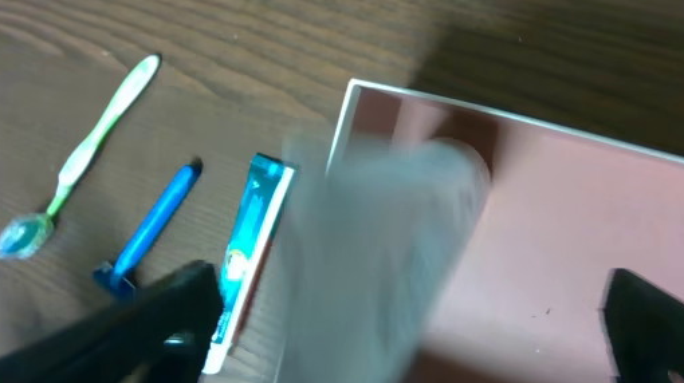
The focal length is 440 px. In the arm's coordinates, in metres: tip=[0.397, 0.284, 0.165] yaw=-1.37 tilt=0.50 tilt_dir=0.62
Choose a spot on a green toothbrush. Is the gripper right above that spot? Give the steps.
Green toothbrush: pixel (24, 236)
Where the gripper would land: (469, 207)
Offset right in the image ≈ -0.318 m
Offset up in the image ≈ -0.028 m
Image right, in the arm's axes = (cos(yaw), sin(yaw)) = (cos(-1.37), sin(-1.37)) = (0.199, -0.980)
Image up, in the arm's axes = (-sin(yaw), cos(yaw)) = (0.980, 0.199)
Move = offset right × image right + offset up × image up = -0.318 × (0.199, -0.980) + (-0.028) × (0.980, 0.199) = (-0.091, 0.306) m
Target = tip + move = (0.397, 0.284) + (-0.091, 0.306) = (0.306, 0.590) m
Distance to move = √((-0.091)² + 0.306²) = 0.319 m
Lined up (within 0.02 m)? 0.319 ≥ 0.02, so no
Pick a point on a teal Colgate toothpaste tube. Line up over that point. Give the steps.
Teal Colgate toothpaste tube: pixel (271, 173)
Where the gripper would land: (469, 207)
Offset right in the image ≈ -0.127 m
Offset up in the image ≈ 0.020 m
Image right, in the arm's axes = (cos(yaw), sin(yaw)) = (cos(-1.37), sin(-1.37)) = (0.199, -0.980)
Image up, in the arm's axes = (-sin(yaw), cos(yaw)) = (0.980, 0.199)
Move = offset right × image right + offset up × image up = -0.127 × (0.199, -0.980) + 0.020 × (0.980, 0.199) = (-0.006, 0.128) m
Target = tip + move = (0.397, 0.284) + (-0.006, 0.128) = (0.391, 0.412) m
Distance to move = √((-0.006)² + 0.128²) = 0.128 m
Lined up to begin with (within 0.02 m)? 0.128 ≥ 0.02, so no
